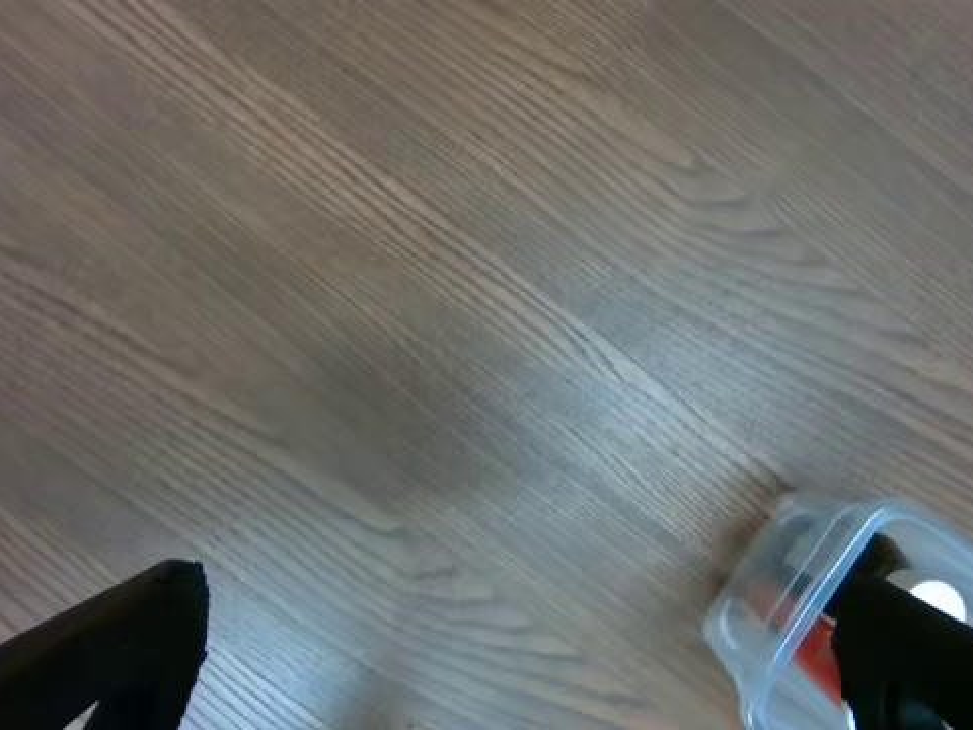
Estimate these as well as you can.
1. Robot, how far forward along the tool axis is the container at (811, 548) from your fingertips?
24.5 centimeters
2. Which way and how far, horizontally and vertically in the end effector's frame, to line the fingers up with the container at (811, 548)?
18.0 centimeters to the right, 20.7 centimeters down
